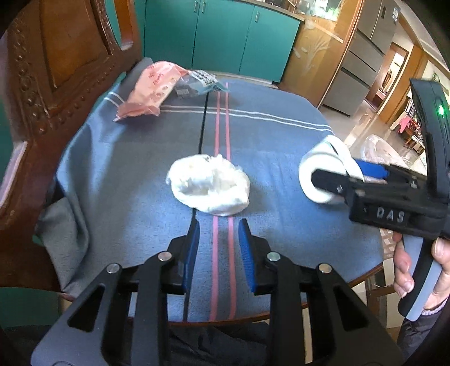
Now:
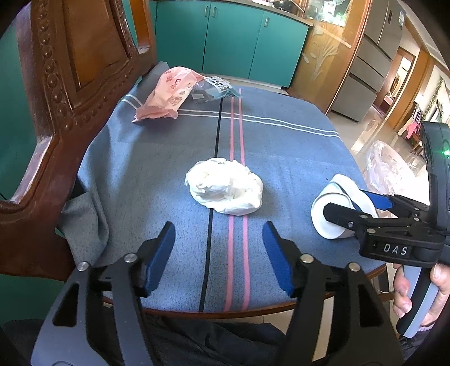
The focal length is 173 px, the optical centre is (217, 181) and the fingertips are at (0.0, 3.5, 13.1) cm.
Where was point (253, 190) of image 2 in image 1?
[239, 186]
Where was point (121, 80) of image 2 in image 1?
[100, 77]
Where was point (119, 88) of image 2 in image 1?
[98, 86]
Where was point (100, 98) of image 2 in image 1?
[78, 98]
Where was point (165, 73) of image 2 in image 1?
[148, 68]
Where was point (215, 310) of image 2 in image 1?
[200, 320]
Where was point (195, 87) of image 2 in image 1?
[179, 83]
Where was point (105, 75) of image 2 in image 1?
[83, 74]
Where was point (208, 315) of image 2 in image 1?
[193, 324]
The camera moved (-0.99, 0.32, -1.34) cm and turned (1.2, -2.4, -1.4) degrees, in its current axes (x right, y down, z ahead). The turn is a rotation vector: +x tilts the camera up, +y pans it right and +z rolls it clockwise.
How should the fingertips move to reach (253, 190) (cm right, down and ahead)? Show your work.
Match in image 1: (239, 186)
Lens distortion: small
Corrected for the turn = (239, 186) rotated by (-1.2, 2.4, 1.4) degrees = (246, 190)
Disparity in x = 246 - 253 = -7 px, too small to triangulate
Depth by eye ≈ 15.4 cm
Right of the camera = (x - centre x) * depth / focal length = (253 - 217) * 15.4 / 173 = 3.2 cm
Down from the camera = (y - centre y) * depth / focal length = (190 - 181) * 15.4 / 173 = 0.8 cm
Offset = (right, down, depth) - fingertips = (3.2, 0.8, 15.4) - (0.0, 3.5, 13.1) = (3.2, -2.7, 2.3) cm
If I closed now, would that point be between the fingertips? no
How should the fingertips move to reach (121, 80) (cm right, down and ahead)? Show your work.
Match in image 1: (100, 77)
Lens distortion: too large to triangulate
Depth by eye ≈ 17.5 cm
Right of the camera ≈ -12.9 cm
Down from the camera ≈ -13.5 cm
Offset = (right, down, depth) - fingertips = (-12.9, -13.5, 17.5) - (0.0, 3.5, 13.1) = (-12.9, -17.0, 4.4) cm
If I closed now, would that point be between the fingertips? no
